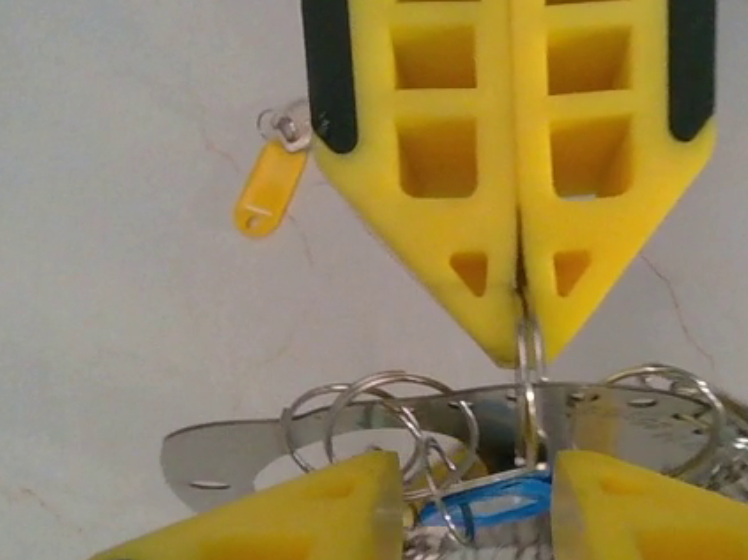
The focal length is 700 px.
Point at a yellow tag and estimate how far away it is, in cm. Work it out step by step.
Location: (271, 186)
Opposite edges: (247, 236), (286, 151)
Size in pixels = √((286 - 247)² + (236 - 151)²) = 94 px
Actual size ≈ 4.1 cm
Depth = focal length · actual size / size in pixels = 700 · 4.1 / 94 = 30.5 cm
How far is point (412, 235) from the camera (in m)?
0.09
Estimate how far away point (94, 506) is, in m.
0.28
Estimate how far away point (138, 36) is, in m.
0.36
